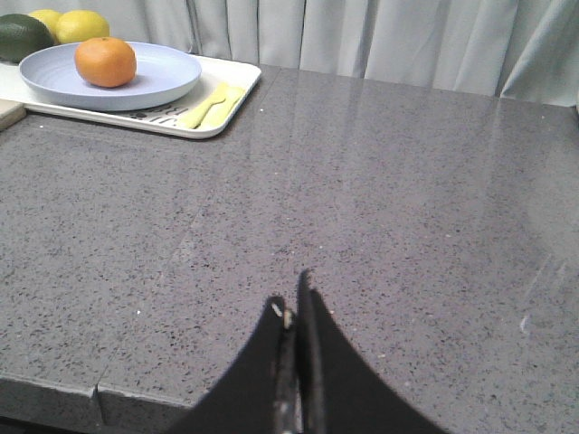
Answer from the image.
Prompt: Is the point at 574,17 nearer the camera than the point at 409,256 is? (yes/no)
Response: No.

Prompt: Depth of the point at 279,316 from the viewer?
Response: Approx. 9.9 centimetres.

Prompt: Work out whether the point at 260,143 or the point at 14,32 is the more distant one.
Response: The point at 14,32.

Prompt: Measure the point at 574,17 to the point at 352,329, straight line.
Response: Approx. 65.0 centimetres.

Prompt: What's the camera's distance to the point at 577,334?
Response: Approx. 32.1 centimetres.

Prompt: What's the z-distance of the point at 352,329 from the camera?
Response: Approx. 30.5 centimetres.

